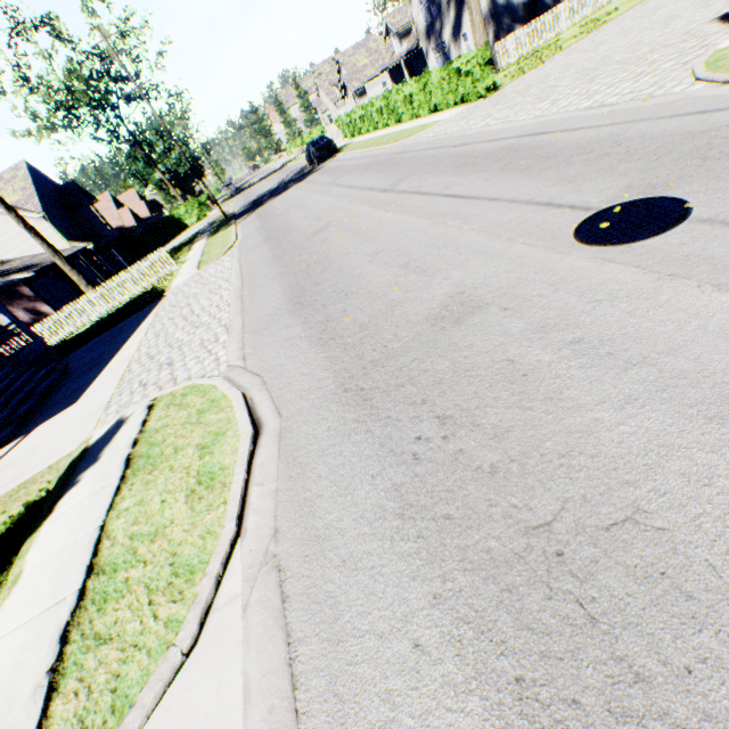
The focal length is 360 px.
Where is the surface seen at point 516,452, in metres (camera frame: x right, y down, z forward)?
(1.15, 0.67, 2.76)

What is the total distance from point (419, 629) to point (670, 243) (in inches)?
168

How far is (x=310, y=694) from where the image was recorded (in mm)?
2191

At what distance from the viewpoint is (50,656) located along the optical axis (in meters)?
3.23

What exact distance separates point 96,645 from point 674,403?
493 centimetres

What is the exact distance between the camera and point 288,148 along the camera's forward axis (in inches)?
2781

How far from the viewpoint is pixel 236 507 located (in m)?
3.58

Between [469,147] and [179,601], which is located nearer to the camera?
[179,601]

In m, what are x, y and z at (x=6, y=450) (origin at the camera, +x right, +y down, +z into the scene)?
(-8.85, 2.12, 9.00)

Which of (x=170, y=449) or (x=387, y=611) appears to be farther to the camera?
(x=170, y=449)

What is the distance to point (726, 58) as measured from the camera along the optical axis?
21.4 ft

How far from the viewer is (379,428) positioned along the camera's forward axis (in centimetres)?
362

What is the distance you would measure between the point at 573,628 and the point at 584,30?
83.7ft

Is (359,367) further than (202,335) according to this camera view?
No

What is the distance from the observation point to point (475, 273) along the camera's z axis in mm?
5055

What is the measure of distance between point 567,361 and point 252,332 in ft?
19.0

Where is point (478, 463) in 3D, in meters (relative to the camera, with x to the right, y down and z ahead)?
(0.89, 0.77, 2.84)

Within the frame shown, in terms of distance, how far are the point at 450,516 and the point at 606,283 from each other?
2.89m

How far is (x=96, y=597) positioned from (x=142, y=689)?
137cm

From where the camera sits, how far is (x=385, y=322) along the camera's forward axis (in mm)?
5184

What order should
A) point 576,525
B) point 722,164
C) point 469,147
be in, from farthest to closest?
point 469,147
point 722,164
point 576,525

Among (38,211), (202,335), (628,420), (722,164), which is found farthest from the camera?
(38,211)

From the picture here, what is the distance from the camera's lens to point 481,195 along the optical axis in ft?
23.7
